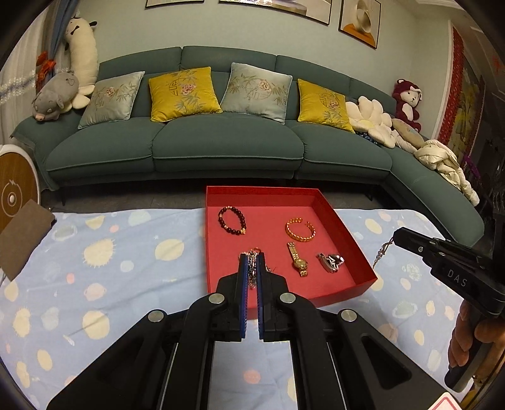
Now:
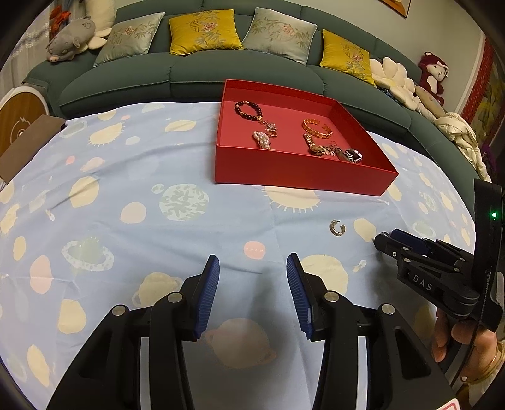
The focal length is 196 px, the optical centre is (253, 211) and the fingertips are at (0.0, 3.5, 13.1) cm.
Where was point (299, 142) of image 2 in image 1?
[283, 252]
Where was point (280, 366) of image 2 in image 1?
out of view
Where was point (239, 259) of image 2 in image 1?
[239, 385]
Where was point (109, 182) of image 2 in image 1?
[117, 317]
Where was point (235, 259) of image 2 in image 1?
[235, 384]
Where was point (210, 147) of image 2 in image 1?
[201, 280]
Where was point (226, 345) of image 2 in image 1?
out of view
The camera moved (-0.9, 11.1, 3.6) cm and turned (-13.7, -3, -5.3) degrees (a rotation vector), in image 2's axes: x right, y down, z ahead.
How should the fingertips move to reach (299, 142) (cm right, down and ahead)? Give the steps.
Match in image 1: (283, 252)
Lens distortion: too large to triangulate
Depth by eye ≈ 29.2 cm
Right of the camera ≈ 7.3 cm
Down from the camera ≈ -11.1 cm
Offset = (right, down, depth) - fingertips = (7.3, -11.1, 29.2) - (0.0, 3.5, 13.1) = (7.3, -14.6, 16.1) cm
Between the fingers? no
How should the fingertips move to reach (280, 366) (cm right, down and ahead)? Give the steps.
Match in image 1: out of view, so can't triangulate
Depth by eye ≈ 11.3 cm
Right of the camera ≈ 2.0 cm
Down from the camera ≈ 11.7 cm
Offset = (right, down, depth) - fingertips = (2.0, 11.7, 11.3) - (0.0, 3.5, 13.1) = (2.0, 8.2, -1.8) cm
Between the fingers? no
